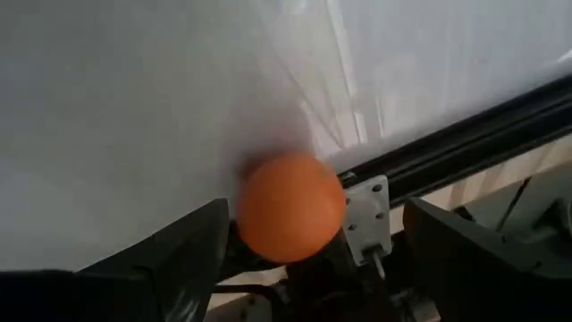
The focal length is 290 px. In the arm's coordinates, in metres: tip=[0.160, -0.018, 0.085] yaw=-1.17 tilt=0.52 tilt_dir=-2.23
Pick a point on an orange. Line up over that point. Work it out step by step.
Orange: pixel (297, 175)
Going straight down, the gripper lands at: (258, 66)
Offset right in the image: about 0.014 m
Offset up in the image: about -0.064 m
Image right, in the arm's axes = (cos(yaw), sin(yaw)) = (cos(-1.17), sin(-1.17)) = (0.390, -0.921)
Image up, in the arm's axes = (-sin(yaw), cos(yaw)) = (0.921, 0.390)
Move = offset right * image right + offset up * image up = 0.014 * (0.390, -0.921) + (-0.064) * (0.921, 0.390) = (-0.053, -0.038) m
New position = tip + move = (0.160, -0.018) + (-0.053, -0.038) = (0.107, -0.056) m
Length of the move = sqrt((-0.053)^2 + (-0.038)^2) = 0.065 m
Lined up before moving (within 0.02 m)? 0.065 >= 0.02, so no
